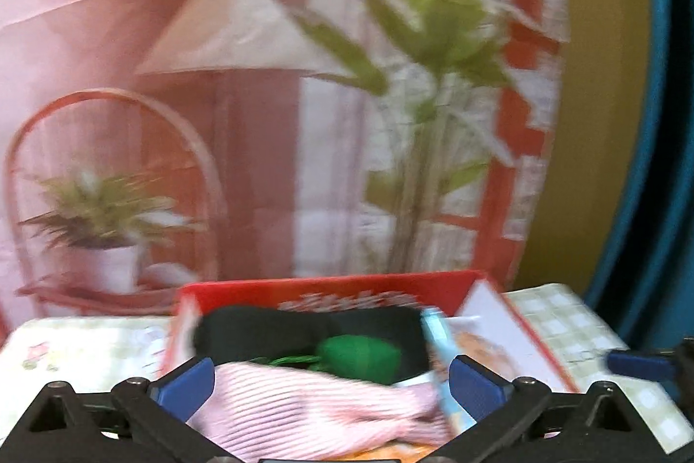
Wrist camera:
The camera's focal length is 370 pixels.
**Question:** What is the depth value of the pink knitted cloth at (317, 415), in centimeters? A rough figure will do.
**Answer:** approx. 20 cm

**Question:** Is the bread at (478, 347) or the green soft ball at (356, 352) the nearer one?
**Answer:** the green soft ball

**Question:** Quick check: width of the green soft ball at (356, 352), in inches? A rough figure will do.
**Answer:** approx. 1 in

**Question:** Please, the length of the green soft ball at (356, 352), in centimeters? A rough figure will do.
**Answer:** approx. 6 cm

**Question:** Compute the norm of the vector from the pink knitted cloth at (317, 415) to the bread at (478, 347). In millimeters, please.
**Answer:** approx. 174 mm

